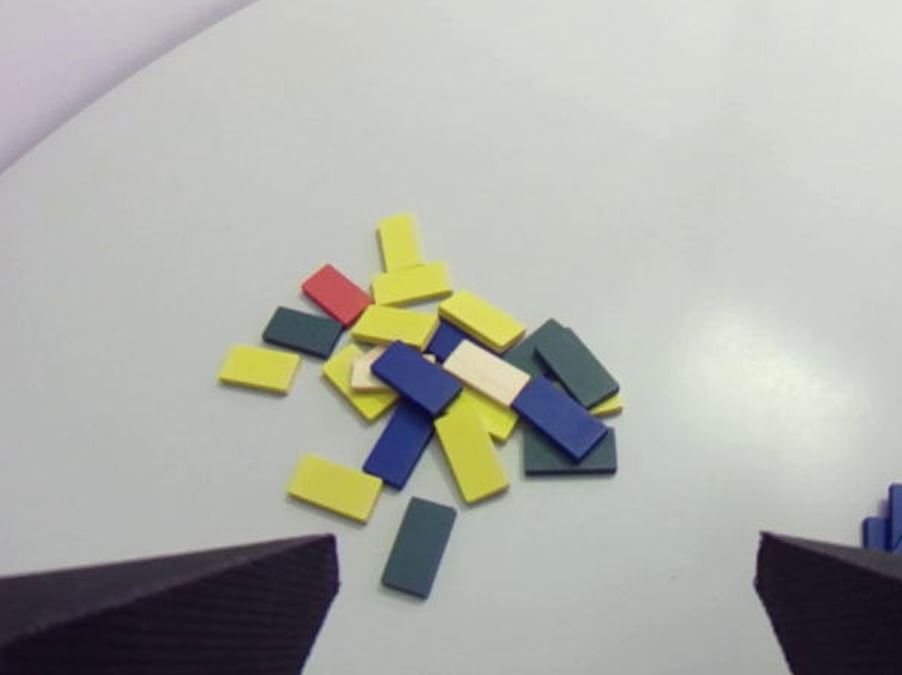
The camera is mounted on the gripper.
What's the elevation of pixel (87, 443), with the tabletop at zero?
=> 0.0 cm
